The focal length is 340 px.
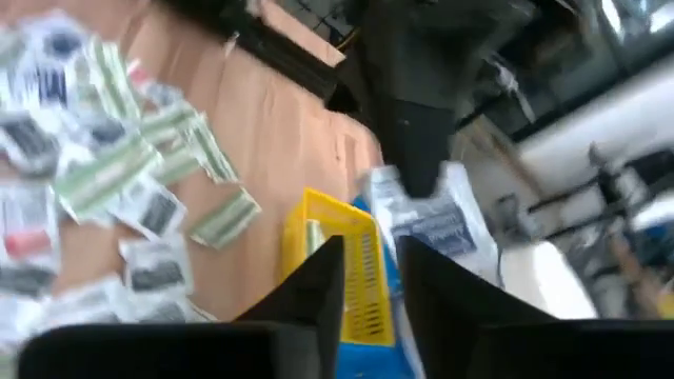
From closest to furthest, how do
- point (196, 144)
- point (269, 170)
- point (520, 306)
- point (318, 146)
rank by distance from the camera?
point (520, 306) → point (196, 144) → point (269, 170) → point (318, 146)

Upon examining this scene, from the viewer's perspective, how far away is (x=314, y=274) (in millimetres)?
76

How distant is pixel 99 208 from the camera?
0.863 ft

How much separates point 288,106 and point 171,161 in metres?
0.22

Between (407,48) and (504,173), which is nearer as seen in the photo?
(407,48)

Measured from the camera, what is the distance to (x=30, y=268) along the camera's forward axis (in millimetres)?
218

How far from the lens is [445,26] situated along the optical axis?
0.13m

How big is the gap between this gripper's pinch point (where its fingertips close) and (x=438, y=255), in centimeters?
2.6

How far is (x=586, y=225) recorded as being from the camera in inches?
119.50

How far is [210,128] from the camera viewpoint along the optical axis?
379 mm

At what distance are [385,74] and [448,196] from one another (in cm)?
5.3

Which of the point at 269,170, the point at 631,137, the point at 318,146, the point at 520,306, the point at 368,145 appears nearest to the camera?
the point at 520,306

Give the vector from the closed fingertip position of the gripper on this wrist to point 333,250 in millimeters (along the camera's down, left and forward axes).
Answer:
(-2, 13, -18)

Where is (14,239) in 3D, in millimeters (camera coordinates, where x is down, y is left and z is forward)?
(33, 215, 220)

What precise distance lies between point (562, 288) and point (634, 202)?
333.6 centimetres

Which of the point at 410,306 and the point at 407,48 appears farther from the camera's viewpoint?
the point at 407,48

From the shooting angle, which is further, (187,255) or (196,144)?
(196,144)

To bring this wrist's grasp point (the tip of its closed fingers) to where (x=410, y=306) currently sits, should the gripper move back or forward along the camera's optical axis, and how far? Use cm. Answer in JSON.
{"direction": "back", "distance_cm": 1.9}

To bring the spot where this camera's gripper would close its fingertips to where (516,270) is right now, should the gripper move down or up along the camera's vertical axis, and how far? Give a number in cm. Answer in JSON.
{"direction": "down", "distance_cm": 4.8}

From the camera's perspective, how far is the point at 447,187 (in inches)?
5.37

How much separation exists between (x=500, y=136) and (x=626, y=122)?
4.416 ft

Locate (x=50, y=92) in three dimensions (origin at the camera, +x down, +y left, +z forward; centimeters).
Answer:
(-8.0, 24.3, 27.8)

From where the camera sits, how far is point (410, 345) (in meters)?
0.33

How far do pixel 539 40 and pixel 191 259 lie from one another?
0.30 meters

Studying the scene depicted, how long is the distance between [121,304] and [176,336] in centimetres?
26.3

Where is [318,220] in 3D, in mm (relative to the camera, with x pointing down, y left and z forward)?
(37, 29, 401)

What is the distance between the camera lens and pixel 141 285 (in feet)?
0.84
